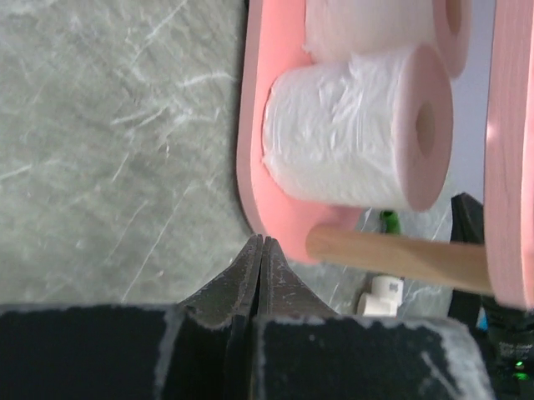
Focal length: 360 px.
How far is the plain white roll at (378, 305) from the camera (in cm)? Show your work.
Physical span ≈ 4.6 cm
Opposite edges: (358, 303), (396, 308)
Span in the image = √((396 − 358)² + (308 − 303)²) = 38 px
Depth = focal length × physical span ÷ span in the image = 360 × 4.6 ÷ 38 = 43.6 cm
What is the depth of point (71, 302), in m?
0.199
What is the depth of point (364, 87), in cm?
21.4
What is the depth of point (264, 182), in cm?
27.1
